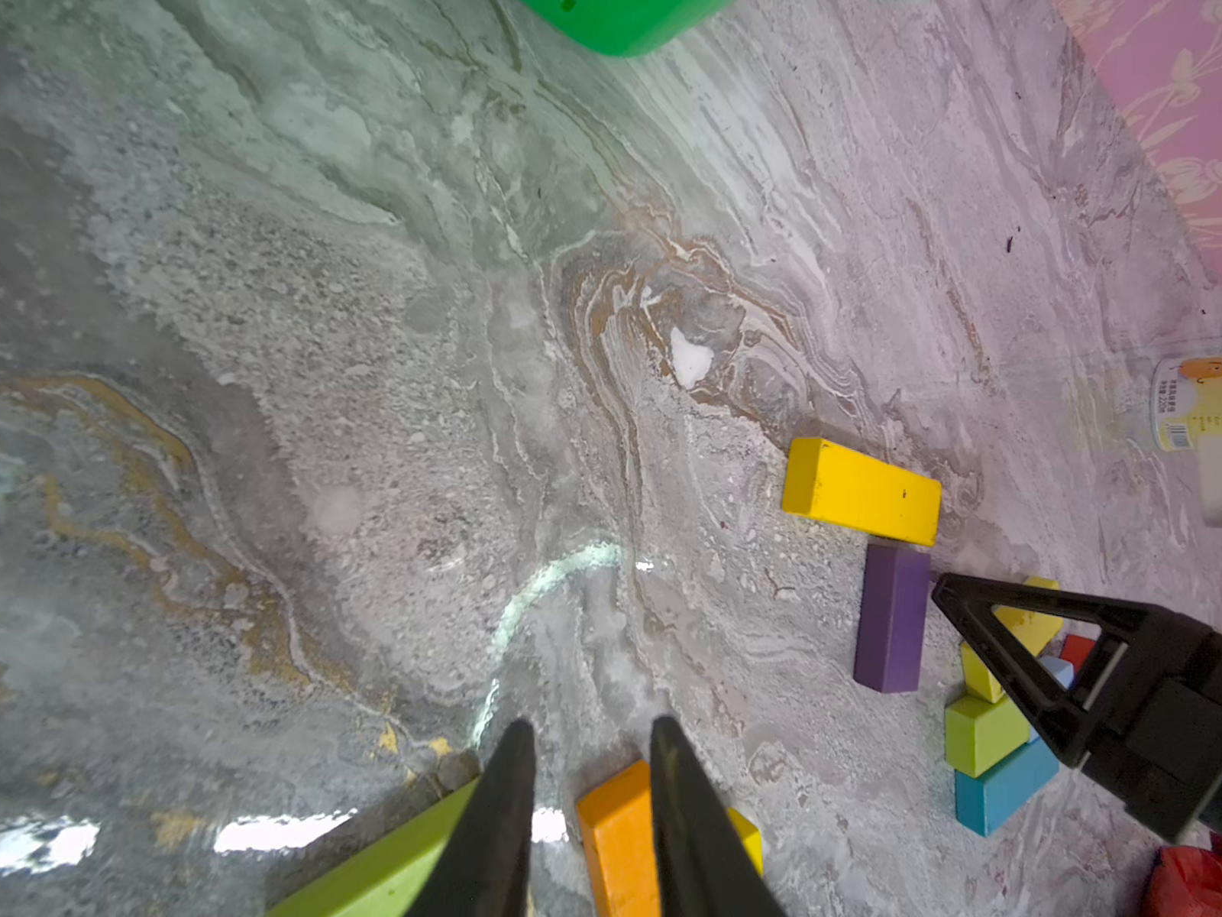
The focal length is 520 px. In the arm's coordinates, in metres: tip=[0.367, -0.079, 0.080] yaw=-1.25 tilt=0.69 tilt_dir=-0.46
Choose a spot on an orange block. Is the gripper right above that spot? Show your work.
Orange block: at (615, 842)
Where the gripper would land: (481, 632)
Offset right in the picture ≈ 0.039 m
Offset up in the picture ≈ -0.064 m
Picture right, in the arm's axes = (cos(yaw), sin(yaw)) = (cos(-1.25), sin(-1.25)) = (0.315, -0.949)
Picture up, in the arm's axes = (-sin(yaw), cos(yaw)) = (0.949, 0.315)
Move = offset right × picture right + offset up × picture up = 0.039 × (0.315, -0.949) + (-0.064) × (0.949, 0.315) = (-0.048, -0.057) m
New position = tip + move = (0.367, -0.079) + (-0.048, -0.057) = (0.319, -0.136) m
Distance to move = √((-0.048)² + (-0.057)²) = 0.075 m
Lined up (within 0.02 m)? 0.075 ≥ 0.02, so no
